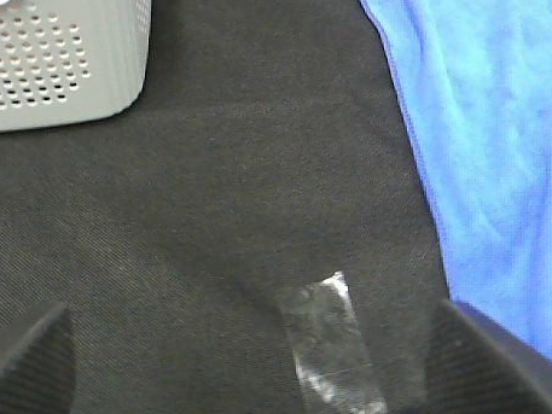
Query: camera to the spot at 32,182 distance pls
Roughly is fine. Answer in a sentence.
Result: The camera sees the spot at 32,182 at a depth of 0.42 metres.
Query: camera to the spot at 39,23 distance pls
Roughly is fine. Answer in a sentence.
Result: The camera sees the spot at 39,23 at a depth of 0.37 metres.
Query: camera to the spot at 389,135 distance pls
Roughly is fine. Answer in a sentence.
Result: The camera sees the spot at 389,135 at a depth of 0.47 metres.
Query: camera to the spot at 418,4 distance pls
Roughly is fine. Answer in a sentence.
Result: The camera sees the spot at 418,4 at a depth of 0.54 metres.
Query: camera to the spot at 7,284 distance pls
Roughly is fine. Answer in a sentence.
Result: The camera sees the spot at 7,284 at a depth of 0.38 metres.
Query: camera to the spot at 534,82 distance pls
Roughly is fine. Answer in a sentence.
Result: The camera sees the spot at 534,82 at a depth of 0.50 metres.
